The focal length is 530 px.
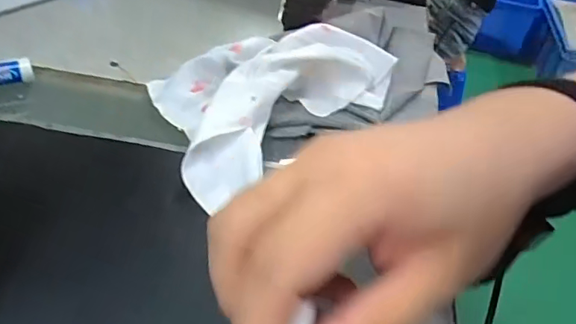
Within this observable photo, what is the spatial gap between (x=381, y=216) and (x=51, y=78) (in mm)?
298

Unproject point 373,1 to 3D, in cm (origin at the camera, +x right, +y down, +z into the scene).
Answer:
(8.7, -16.4, 53.8)

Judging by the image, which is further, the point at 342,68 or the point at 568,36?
the point at 568,36

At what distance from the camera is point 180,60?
0.411m

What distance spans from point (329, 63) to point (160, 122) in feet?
0.391

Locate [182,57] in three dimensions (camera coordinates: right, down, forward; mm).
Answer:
(-82, -81, 412)

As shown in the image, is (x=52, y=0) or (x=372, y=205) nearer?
(x=372, y=205)

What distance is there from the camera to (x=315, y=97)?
368 millimetres

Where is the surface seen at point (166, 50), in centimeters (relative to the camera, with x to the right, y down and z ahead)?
(-9.6, -8.9, 42.0)

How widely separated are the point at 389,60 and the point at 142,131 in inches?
7.23

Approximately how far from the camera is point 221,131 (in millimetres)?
316

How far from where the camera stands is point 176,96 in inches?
14.32

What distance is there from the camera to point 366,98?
0.373 m

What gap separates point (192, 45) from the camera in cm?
42.4

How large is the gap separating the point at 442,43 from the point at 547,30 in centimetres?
162.7

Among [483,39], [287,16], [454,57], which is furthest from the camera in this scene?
[483,39]

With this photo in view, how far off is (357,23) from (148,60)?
16.6 centimetres

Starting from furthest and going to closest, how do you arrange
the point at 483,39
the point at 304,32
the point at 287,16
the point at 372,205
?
the point at 483,39 > the point at 287,16 > the point at 304,32 > the point at 372,205

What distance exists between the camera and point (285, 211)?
0.169 m

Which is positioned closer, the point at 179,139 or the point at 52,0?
the point at 179,139

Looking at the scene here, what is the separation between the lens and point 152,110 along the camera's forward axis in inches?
13.97

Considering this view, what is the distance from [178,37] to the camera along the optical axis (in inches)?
17.10

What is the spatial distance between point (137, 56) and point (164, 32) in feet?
0.158
